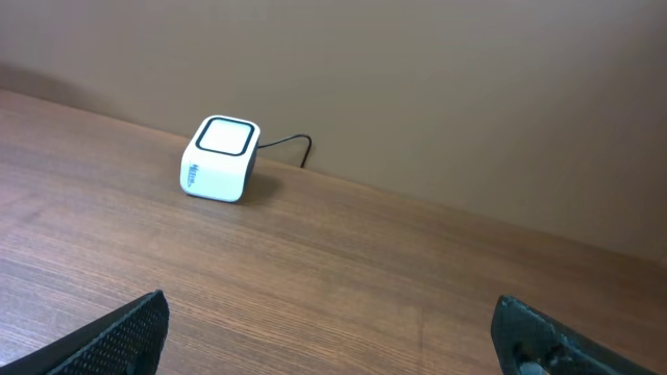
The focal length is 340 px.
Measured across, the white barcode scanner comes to 0.09 m.
